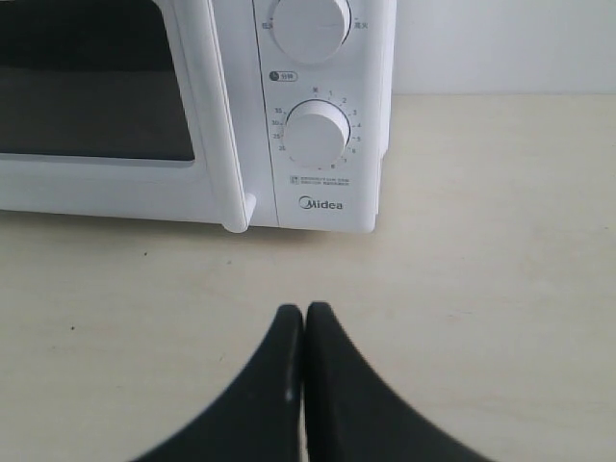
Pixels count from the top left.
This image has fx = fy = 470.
estimated depth of point (102, 180) - 0.386m
point (606, 235) depth from viewpoint - 0.378m
point (231, 116) depth - 0.333m
camera proximity point (354, 426) vs point (451, 330) - point (354, 426)
farther from camera (point (372, 353) vs point (604, 154)) - point (604, 154)
point (231, 116) ↔ point (354, 426) distance - 0.289m
